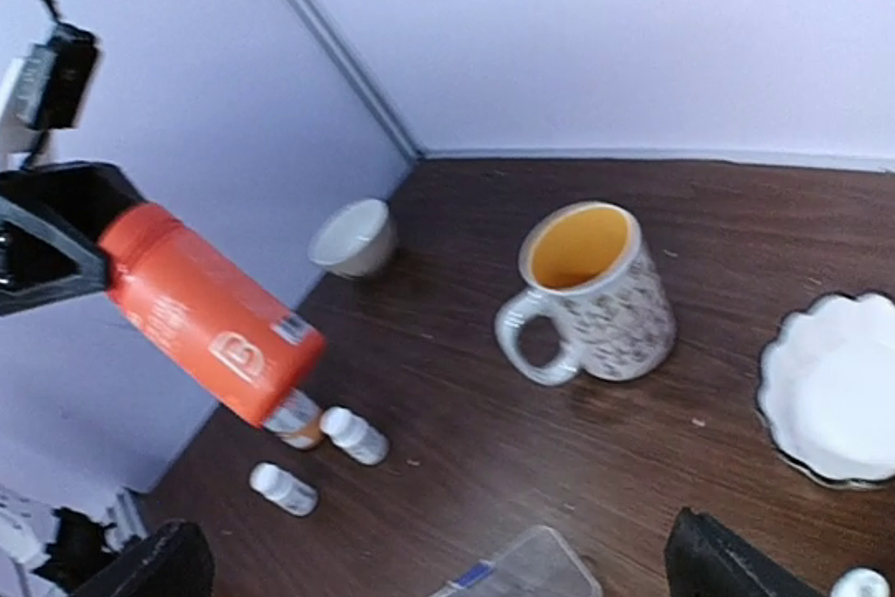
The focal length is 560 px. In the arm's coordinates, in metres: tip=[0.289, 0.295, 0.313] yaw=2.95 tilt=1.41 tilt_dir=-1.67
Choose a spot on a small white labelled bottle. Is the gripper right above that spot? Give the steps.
Small white labelled bottle: at (349, 432)
Going straight down, the gripper lands: below the picture
Gap right in the picture ~ -0.223 m
Gap up in the picture ~ 0.267 m
Picture right, in the arm's axes = (cos(yaw), sin(yaw)) = (cos(2.95), sin(2.95)) = (-0.982, 0.190)
Picture up, in the arm's axes = (-sin(yaw), cos(yaw)) = (-0.190, -0.982)
Move = gap right * picture right + gap up * picture up = -0.223 * (-0.982, 0.190) + 0.267 * (-0.190, -0.982) = (0.168, -0.305) m
New position = tip + move = (0.289, 0.295) + (0.168, -0.305) = (0.457, -0.010) m
Distance to move = sqrt(0.168**2 + (-0.305)**2) = 0.348 m
Lined up (within 0.02 m)? 0.348 >= 0.02, so no
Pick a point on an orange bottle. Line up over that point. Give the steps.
Orange bottle: at (225, 329)
Going straight down, the gripper lands: below the picture
Gap right in the picture ~ -0.100 m
Gap up in the picture ~ 0.120 m
Picture right, in the arm's axes = (cos(yaw), sin(yaw)) = (cos(2.95), sin(2.95)) = (-0.982, 0.190)
Picture up, in the arm's axes = (-sin(yaw), cos(yaw)) = (-0.190, -0.982)
Move = gap right * picture right + gap up * picture up = -0.100 * (-0.982, 0.190) + 0.120 * (-0.190, -0.982) = (0.075, -0.137) m
New position = tip + move = (0.289, 0.295) + (0.075, -0.137) = (0.364, 0.158) m
Distance to move = sqrt(0.075**2 + (-0.137)**2) = 0.156 m
Lined up to begin with (within 0.02 m)? 0.156 >= 0.02, so no
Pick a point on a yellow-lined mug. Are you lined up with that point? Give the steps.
Yellow-lined mug: at (599, 321)
Going straight down, the gripper lands: below the picture
Gap right in the picture ~ 0.020 m
Gap up in the picture ~ 0.240 m
Picture right, in the arm's axes = (cos(yaw), sin(yaw)) = (cos(2.95), sin(2.95)) = (-0.982, 0.190)
Picture up, in the arm's axes = (-sin(yaw), cos(yaw)) = (-0.190, -0.982)
Move = gap right * picture right + gap up * picture up = 0.020 * (-0.982, 0.190) + 0.240 * (-0.190, -0.982) = (-0.065, -0.232) m
New position = tip + move = (0.289, 0.295) + (-0.065, -0.232) = (0.224, 0.063) m
Distance to move = sqrt((-0.065)**2 + (-0.232)**2) = 0.241 m
Lined up (within 0.02 m)? 0.241 >= 0.02, so no
